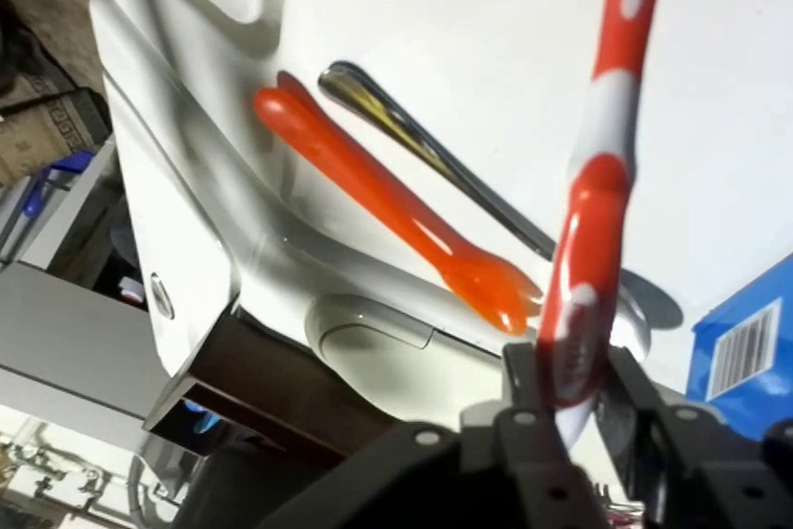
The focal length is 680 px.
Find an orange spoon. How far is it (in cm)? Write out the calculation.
Position in the image: (490, 284)
Endpoints: (262, 89), (527, 316)
Span in pixels = √((527 − 262)² + (316 − 89)²) = 349 px
Actual span ≈ 15.6 cm
Distance = focal length × actual span / span in pixels = 680 × 15.6 / 349 = 30.4 cm
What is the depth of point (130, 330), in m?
1.784
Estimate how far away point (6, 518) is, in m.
1.896
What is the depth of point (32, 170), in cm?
199.8
